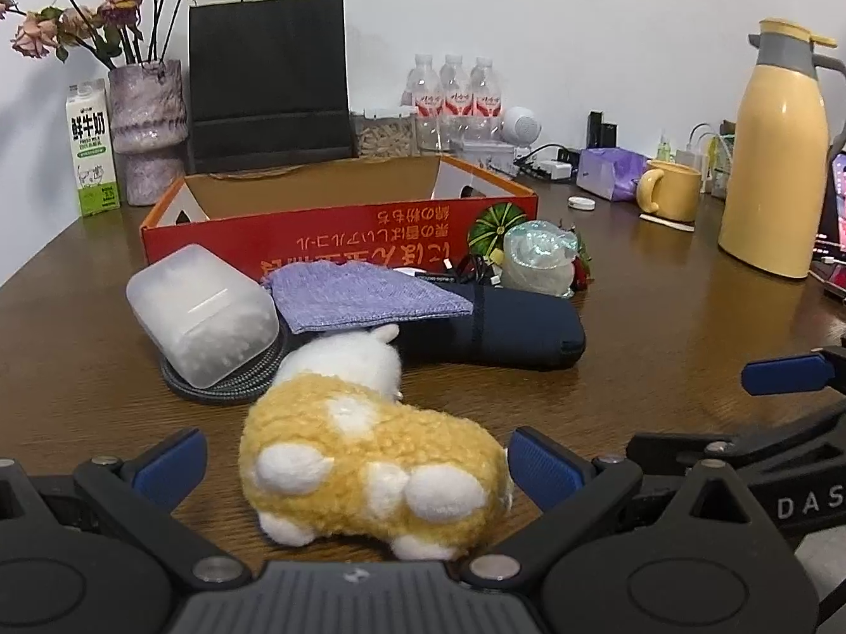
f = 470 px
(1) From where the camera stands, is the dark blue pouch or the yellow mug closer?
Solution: dark blue pouch
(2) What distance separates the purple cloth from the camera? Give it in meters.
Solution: 0.275
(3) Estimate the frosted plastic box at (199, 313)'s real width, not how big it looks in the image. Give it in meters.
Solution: 0.067
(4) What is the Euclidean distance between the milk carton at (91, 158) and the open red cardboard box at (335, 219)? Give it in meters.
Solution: 0.585
